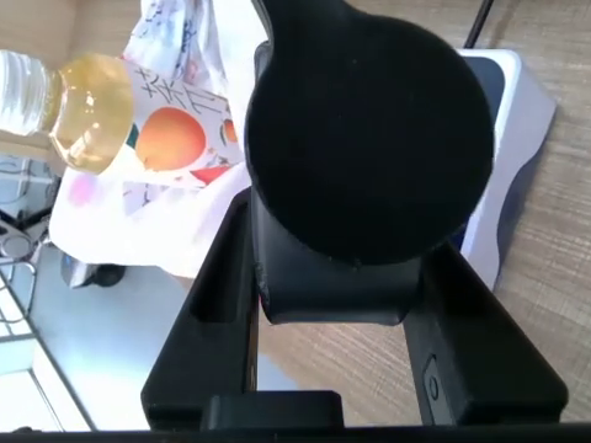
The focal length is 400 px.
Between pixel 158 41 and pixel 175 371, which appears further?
pixel 158 41

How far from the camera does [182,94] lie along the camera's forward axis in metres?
0.253

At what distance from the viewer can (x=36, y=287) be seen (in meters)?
2.477

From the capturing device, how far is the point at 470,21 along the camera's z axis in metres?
0.226

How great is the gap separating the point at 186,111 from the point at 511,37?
18.7 cm

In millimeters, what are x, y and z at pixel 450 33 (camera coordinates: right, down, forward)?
(89, -109, 233)

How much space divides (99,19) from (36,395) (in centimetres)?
252.9

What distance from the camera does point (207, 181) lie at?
0.906 feet

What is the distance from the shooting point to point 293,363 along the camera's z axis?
0.276 metres

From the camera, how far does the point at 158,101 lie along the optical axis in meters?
0.233

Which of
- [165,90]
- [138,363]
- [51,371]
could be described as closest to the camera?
[165,90]

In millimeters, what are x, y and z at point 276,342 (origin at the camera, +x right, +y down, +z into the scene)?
(-14, 87, 287)

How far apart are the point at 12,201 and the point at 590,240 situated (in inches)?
108.04

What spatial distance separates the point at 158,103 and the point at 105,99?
0.030m

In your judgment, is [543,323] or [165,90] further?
[165,90]

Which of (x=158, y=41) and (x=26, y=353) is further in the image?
(x=26, y=353)

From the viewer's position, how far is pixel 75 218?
29.3 centimetres

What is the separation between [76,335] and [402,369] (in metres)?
2.233

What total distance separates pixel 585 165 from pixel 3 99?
27.4 cm

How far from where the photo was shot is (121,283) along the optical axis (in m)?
1.810

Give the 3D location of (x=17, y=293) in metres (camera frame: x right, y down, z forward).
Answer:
(-1.892, 0.491, 2.665)

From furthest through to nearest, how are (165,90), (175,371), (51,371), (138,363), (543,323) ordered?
(51,371), (138,363), (165,90), (543,323), (175,371)

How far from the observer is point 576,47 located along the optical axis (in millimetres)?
194
